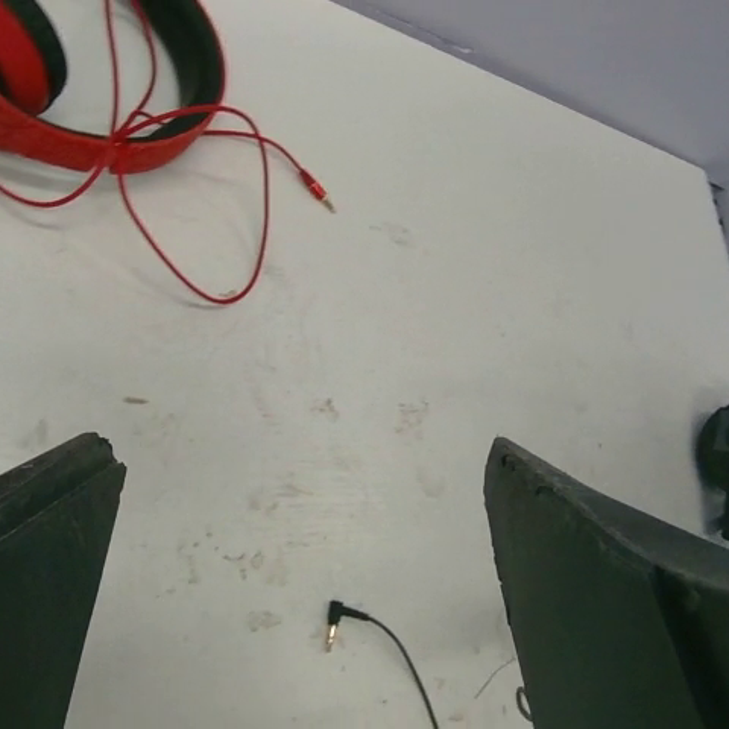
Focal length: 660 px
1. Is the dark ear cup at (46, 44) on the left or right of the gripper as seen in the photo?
The answer is left.
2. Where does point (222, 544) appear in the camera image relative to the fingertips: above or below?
In the camera image, point (222, 544) is below the fingertips.
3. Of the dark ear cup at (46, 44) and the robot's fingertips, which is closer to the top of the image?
The dark ear cup at (46, 44) is closer to the top edge than the robot's fingertips.
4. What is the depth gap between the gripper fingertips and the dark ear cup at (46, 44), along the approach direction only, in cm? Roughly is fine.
24 cm or so.
